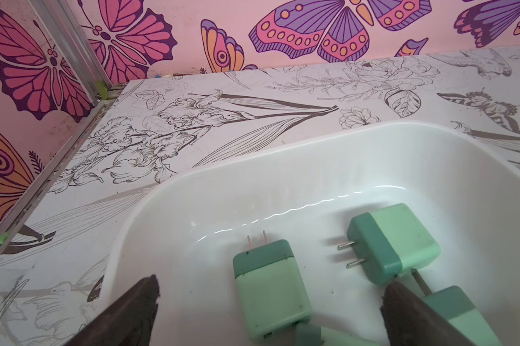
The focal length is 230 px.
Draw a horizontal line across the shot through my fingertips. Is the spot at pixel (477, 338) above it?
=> No
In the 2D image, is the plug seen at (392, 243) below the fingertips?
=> No
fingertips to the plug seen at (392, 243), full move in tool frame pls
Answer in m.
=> 0.082 m to the right / 0.029 m down / 0.053 m forward
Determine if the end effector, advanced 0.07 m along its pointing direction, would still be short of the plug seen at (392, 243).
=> No
